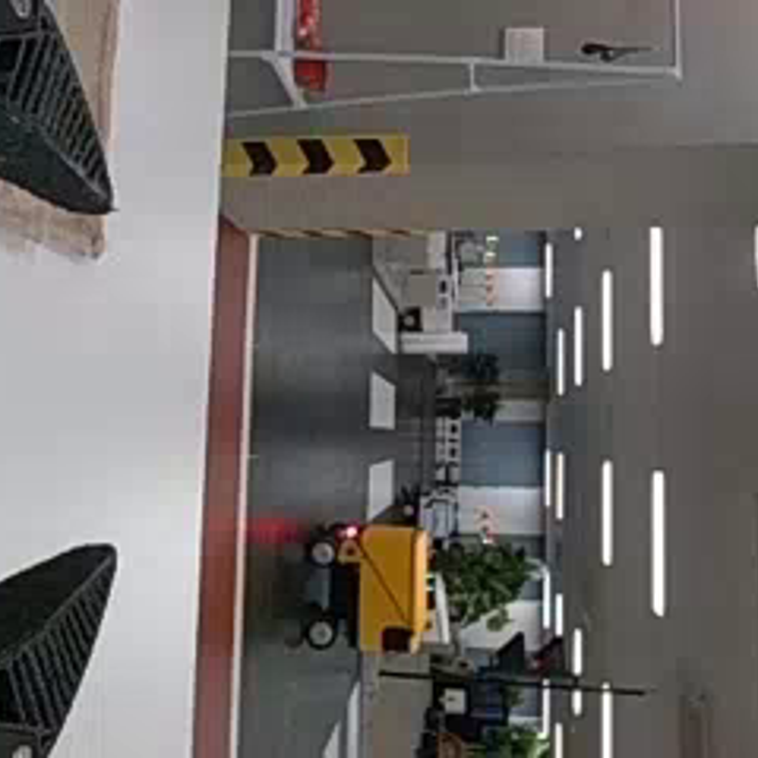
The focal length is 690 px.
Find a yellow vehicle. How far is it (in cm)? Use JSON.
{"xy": [374, 557], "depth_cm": 430.4}
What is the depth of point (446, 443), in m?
12.244
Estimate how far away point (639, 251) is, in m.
7.362
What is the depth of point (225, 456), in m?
3.011
